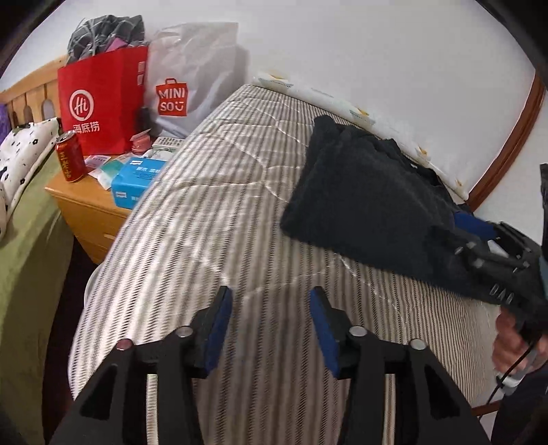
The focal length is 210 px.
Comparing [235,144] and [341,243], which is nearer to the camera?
[341,243]

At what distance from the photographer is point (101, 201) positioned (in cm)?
31.3

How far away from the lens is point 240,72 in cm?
42.8

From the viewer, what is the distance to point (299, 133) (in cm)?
31.0

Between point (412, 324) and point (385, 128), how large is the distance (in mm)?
536

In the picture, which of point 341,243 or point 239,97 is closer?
point 341,243

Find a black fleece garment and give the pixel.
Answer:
(362, 202)

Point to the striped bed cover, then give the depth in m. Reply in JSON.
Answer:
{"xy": [223, 212], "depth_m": 0.167}

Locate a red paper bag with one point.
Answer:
[102, 102]

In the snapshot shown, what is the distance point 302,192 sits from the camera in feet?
0.63

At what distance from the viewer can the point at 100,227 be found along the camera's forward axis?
35.0 cm

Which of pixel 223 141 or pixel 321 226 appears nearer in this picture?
pixel 321 226

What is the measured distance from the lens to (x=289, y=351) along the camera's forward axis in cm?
11.8

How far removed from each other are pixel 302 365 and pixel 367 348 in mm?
66

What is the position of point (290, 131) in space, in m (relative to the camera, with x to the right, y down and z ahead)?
(0.032, -0.163, 0.302)

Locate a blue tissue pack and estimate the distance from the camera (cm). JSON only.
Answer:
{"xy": [135, 182], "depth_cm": 29.1}

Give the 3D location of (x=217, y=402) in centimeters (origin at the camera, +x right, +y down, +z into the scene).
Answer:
(-2.9, 9.2, 8.7)

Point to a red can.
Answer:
(70,157)

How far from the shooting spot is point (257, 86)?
431 mm

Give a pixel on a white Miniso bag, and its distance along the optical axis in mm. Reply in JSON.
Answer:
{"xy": [195, 75], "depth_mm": 343}

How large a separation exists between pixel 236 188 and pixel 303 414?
189mm

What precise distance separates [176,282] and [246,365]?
0.217 ft

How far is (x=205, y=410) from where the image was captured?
0.268 feet
